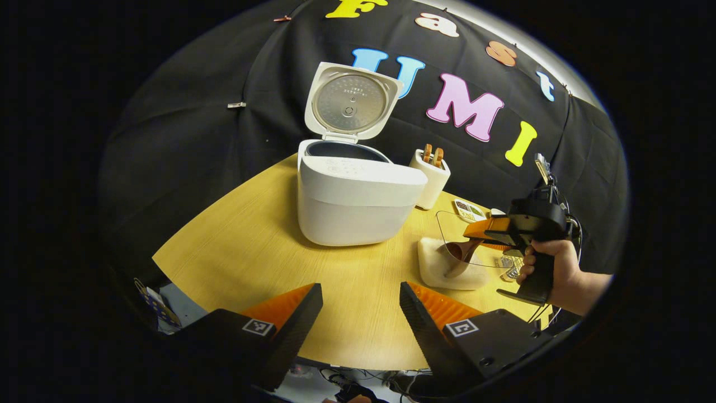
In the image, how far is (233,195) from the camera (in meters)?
0.399

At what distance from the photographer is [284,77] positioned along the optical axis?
0.573 m

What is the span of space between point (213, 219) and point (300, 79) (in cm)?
73.8

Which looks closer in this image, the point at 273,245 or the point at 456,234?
the point at 273,245

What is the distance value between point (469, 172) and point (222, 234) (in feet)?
3.309

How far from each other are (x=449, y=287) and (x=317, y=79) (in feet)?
2.044

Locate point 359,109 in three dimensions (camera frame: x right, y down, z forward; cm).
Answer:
(0.2, -30.3, 43.0)

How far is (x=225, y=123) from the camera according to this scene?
0.574 m

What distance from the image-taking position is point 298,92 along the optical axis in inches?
24.61

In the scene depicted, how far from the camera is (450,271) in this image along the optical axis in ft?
1.077

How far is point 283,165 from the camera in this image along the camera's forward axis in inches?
23.56

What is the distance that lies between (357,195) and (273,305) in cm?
20.0

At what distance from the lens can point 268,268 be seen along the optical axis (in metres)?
0.274

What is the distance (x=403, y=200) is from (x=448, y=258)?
21.9 centimetres

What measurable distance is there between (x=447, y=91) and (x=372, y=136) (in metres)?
0.494

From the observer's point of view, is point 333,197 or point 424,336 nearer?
point 424,336

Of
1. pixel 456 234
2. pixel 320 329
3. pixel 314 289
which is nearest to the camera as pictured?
pixel 314 289

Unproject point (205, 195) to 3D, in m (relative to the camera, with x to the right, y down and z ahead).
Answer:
(-0.753, -0.057, 0.632)

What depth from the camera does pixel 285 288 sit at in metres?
0.253

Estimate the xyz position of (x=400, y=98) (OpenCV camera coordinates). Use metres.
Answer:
(0.181, -0.529, 0.635)

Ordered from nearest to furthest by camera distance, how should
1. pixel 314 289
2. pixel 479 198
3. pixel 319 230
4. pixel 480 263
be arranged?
pixel 314 289, pixel 319 230, pixel 480 263, pixel 479 198

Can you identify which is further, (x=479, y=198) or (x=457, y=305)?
(x=479, y=198)

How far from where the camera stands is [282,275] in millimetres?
274
